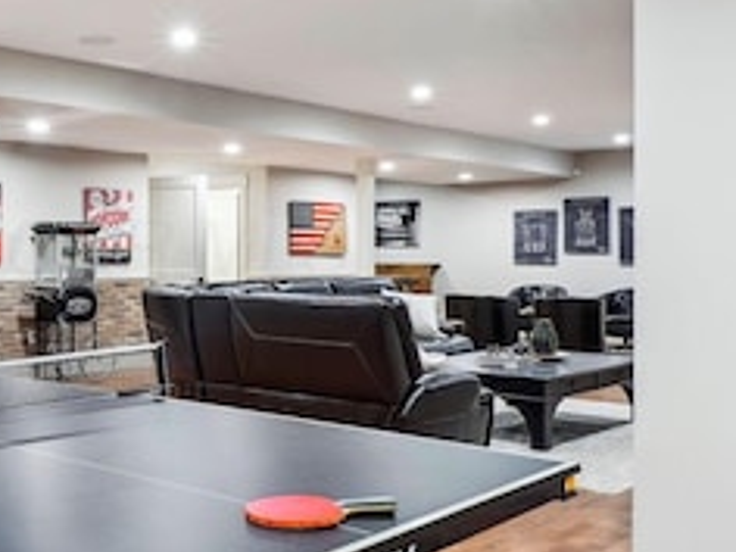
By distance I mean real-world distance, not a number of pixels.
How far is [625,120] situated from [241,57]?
196 inches

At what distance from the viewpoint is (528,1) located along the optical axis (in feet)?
17.6

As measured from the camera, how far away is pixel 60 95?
6.16 meters

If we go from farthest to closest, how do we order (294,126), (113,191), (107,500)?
(113,191)
(294,126)
(107,500)

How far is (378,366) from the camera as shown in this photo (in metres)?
4.59

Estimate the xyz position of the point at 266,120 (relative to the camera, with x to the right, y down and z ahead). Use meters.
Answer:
(-0.88, -1.32, 8.10)

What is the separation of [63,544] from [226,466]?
1.89ft

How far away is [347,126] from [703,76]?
6274 mm

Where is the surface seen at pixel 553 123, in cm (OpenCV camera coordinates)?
(176, -155, 1032)

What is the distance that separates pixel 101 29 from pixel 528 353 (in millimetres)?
3297

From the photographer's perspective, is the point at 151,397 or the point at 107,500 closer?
the point at 107,500

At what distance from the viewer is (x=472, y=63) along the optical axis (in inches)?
277

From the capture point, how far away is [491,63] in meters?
7.09

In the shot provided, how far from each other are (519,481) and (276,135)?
6.66m

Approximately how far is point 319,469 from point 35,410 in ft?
3.36

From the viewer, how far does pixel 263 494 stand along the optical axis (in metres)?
1.69

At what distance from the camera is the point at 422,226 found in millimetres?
15119

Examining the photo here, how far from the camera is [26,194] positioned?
30.2 feet

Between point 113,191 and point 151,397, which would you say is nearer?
point 151,397

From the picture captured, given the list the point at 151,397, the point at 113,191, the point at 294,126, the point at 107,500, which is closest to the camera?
the point at 107,500

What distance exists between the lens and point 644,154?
3072 millimetres

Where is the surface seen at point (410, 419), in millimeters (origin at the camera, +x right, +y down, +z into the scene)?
(157, 655, 4606)
